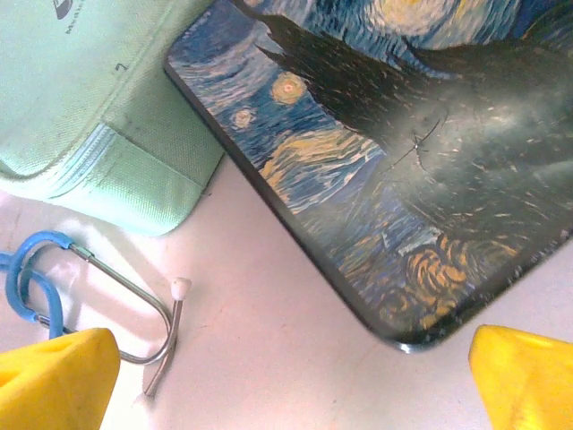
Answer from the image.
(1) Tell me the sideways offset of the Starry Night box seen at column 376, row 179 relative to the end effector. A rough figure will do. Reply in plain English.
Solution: About 1 inch right.
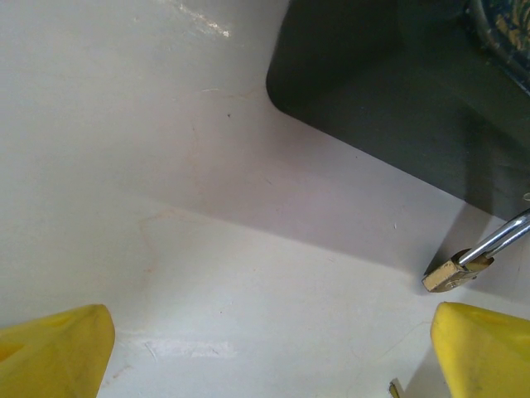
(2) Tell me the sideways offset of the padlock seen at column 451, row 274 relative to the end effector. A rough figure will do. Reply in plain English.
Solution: About 4 inches right.
